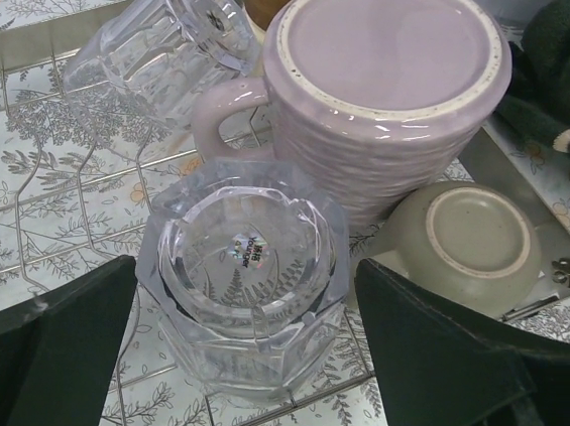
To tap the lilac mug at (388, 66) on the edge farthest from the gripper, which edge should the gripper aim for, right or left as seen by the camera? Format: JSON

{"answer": "right"}

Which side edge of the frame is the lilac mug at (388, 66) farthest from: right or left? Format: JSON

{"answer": "left"}

